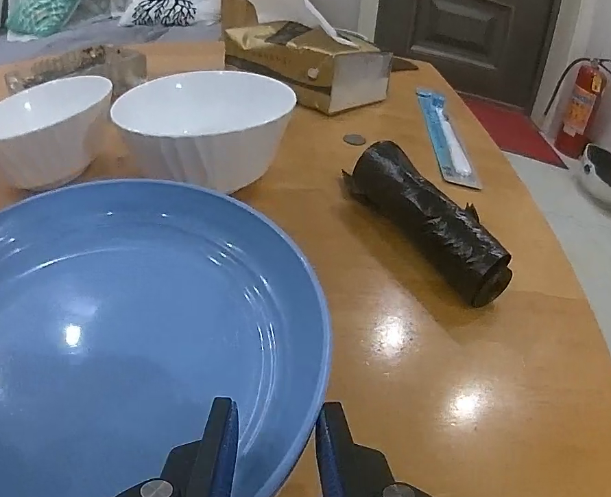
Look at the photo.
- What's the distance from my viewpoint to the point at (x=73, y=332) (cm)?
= 16.9
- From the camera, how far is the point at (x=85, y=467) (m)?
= 0.124
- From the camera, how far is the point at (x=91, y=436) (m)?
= 0.135
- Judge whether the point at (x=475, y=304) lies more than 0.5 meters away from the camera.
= No
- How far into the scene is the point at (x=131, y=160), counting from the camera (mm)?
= 317
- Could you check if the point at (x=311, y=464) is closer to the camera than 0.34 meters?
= Yes
